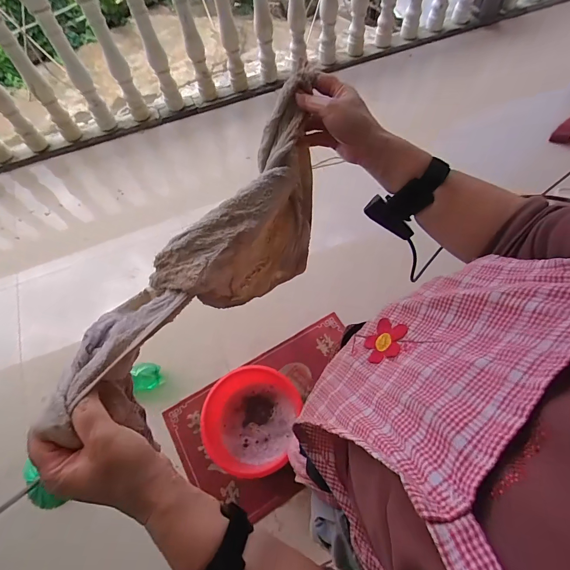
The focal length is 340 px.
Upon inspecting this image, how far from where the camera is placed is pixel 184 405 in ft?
4.220

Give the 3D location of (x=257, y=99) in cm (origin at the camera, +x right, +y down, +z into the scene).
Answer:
(-17.6, -117.5, 213.7)

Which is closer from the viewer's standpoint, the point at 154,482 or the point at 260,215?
the point at 154,482

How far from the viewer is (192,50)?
5.860ft

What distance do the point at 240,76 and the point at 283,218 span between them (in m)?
2.059

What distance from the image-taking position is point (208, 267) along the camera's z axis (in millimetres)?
364

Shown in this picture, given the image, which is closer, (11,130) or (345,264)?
(345,264)

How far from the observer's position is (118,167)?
2.179 metres

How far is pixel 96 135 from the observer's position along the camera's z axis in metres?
2.114

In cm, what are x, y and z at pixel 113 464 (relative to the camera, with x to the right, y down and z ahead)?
(-13.5, 14.2, 26.5)

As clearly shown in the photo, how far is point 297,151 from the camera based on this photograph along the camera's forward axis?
1.538ft

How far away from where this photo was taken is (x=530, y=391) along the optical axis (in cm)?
18.1

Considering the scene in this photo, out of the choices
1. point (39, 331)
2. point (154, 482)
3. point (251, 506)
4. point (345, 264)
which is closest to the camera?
point (154, 482)

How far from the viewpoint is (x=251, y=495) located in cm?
116.2

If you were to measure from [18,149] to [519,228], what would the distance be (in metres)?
2.503

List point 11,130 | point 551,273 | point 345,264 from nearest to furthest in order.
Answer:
point 551,273
point 345,264
point 11,130

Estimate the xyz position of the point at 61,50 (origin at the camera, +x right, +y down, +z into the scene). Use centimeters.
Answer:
(-108.8, -114.1, 164.1)

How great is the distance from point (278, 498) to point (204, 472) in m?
0.274

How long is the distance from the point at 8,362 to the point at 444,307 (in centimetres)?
204.3

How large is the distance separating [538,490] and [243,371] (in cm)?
96.7

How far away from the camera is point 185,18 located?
155.2 centimetres

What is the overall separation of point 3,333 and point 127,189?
116.2 cm

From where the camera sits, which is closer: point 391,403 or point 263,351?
point 391,403
